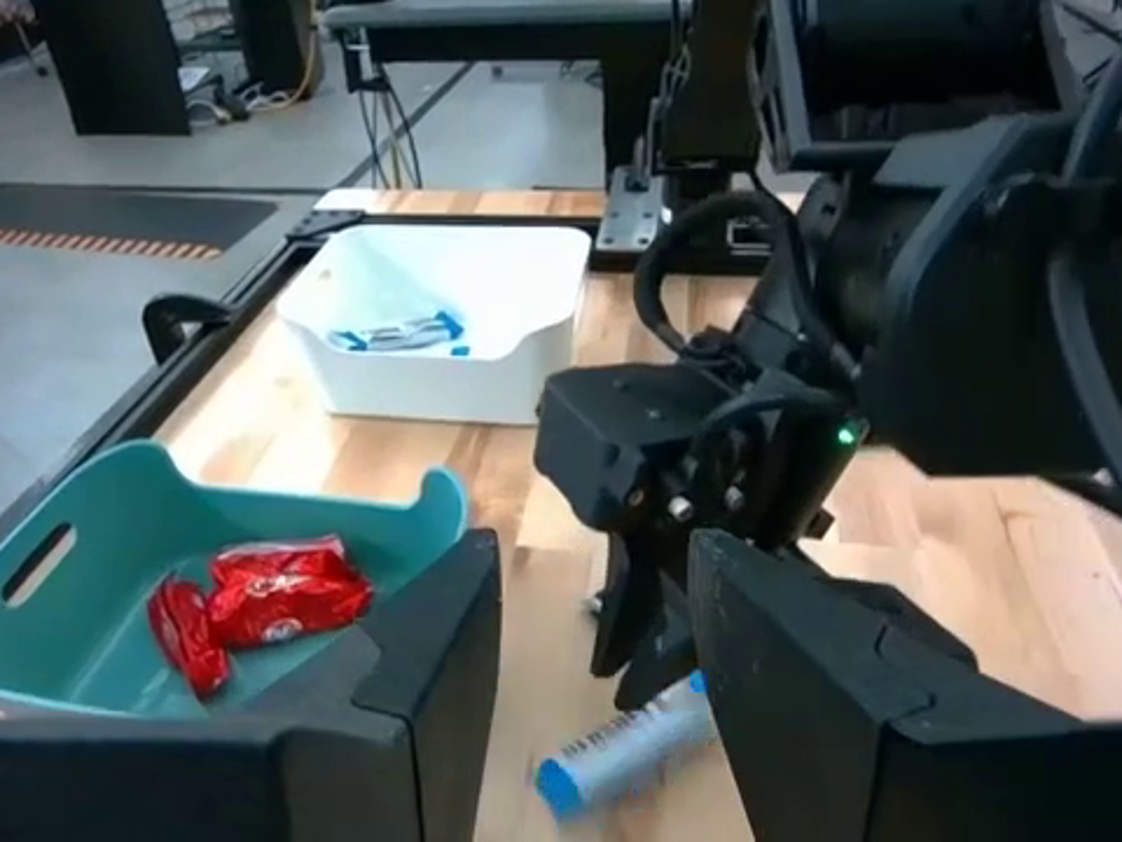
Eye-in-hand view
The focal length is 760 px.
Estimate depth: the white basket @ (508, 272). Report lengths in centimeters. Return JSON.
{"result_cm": 57.1}
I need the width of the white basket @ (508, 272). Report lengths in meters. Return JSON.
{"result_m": 0.184}
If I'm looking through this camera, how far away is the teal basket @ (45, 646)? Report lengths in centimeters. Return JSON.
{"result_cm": 34.8}
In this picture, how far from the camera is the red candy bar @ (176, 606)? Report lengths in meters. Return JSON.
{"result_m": 0.375}
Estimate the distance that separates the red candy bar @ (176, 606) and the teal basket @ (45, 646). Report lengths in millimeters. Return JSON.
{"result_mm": 57}
